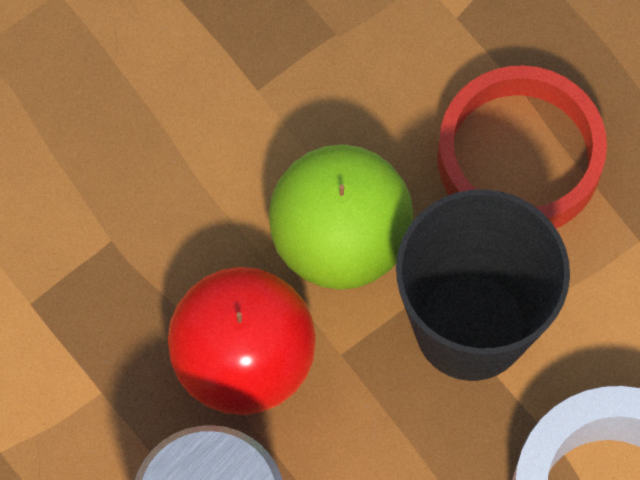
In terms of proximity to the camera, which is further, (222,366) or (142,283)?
(142,283)

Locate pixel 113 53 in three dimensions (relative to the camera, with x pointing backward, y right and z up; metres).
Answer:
(-1.297, -0.117, 0.105)

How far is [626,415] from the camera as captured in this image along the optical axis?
117.8 cm

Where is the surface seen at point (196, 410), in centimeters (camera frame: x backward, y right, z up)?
(-122.8, -6.6, -9.1)

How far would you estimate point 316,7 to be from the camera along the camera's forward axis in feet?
4.288

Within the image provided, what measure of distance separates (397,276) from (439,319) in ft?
0.308

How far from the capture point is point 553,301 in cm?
116.7

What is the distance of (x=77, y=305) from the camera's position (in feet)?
4.093

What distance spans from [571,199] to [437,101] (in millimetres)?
100

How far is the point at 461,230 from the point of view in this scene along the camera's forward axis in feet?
3.939

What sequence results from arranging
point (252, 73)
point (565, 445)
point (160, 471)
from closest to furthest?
point (160, 471)
point (565, 445)
point (252, 73)

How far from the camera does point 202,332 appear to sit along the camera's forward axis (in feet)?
3.846

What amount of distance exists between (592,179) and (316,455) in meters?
0.212

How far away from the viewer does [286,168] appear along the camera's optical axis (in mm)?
1274

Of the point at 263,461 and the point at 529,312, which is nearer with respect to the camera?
the point at 263,461

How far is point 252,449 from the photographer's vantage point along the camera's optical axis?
3.634 feet

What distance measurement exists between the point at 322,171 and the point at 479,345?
130 mm
